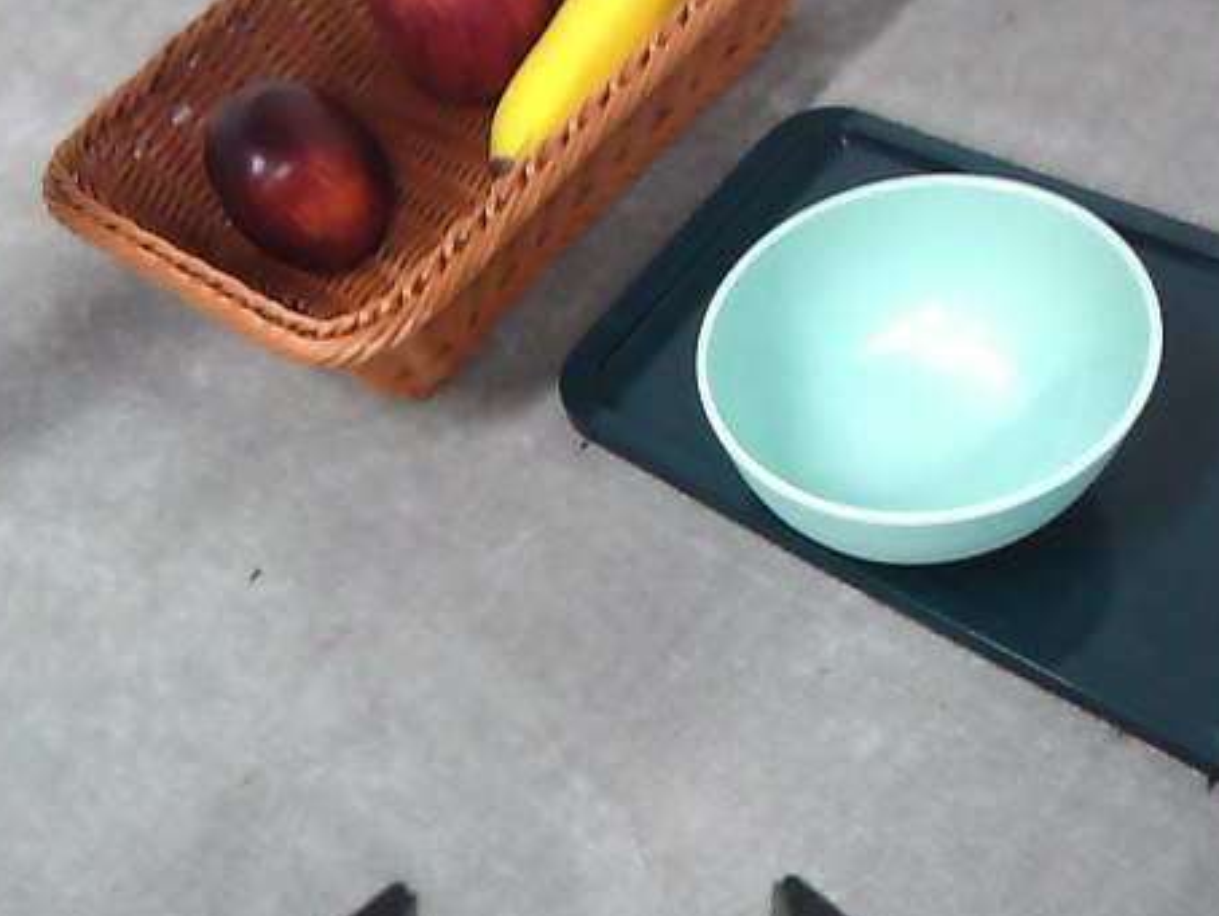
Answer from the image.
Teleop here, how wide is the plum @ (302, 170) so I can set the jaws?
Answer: 6.0 centimetres
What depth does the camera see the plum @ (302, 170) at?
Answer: 42.9 centimetres
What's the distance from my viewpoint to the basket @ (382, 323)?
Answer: 37.1 centimetres
